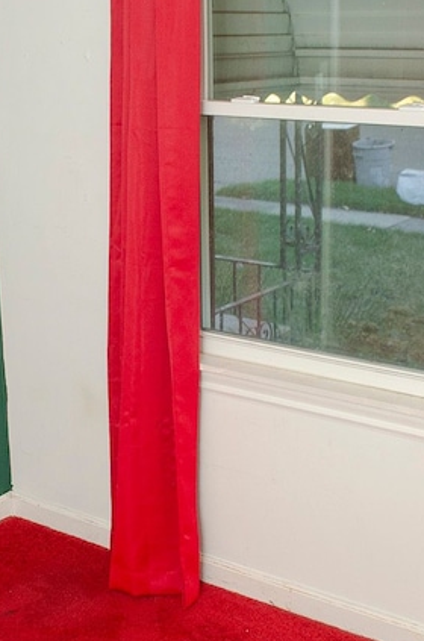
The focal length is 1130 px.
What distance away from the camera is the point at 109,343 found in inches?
123

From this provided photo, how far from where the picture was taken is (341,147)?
2823 millimetres

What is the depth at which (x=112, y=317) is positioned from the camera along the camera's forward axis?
3088 mm

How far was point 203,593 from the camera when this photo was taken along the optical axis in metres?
3.19

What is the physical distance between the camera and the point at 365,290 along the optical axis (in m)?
2.89

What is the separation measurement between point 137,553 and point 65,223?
0.97m

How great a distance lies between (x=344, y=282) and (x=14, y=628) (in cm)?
127

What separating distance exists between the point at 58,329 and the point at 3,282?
0.82ft

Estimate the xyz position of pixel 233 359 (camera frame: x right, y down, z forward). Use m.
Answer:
(0.06, 0.11, 3.09)

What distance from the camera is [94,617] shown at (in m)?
3.07

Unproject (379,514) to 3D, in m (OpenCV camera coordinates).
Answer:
(0.42, 0.49, 2.90)

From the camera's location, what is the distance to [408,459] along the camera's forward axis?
2817 millimetres

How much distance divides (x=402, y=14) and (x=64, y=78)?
1000 millimetres

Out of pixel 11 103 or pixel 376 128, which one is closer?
pixel 376 128

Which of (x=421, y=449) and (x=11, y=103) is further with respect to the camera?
(x=11, y=103)

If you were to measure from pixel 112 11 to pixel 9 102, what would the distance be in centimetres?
56

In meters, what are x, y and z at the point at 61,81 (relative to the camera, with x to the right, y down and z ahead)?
(-0.43, -0.68, 3.18)

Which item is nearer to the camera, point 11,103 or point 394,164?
point 394,164

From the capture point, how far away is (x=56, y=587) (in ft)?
10.6

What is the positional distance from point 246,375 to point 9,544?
1008 millimetres

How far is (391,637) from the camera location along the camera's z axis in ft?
9.63
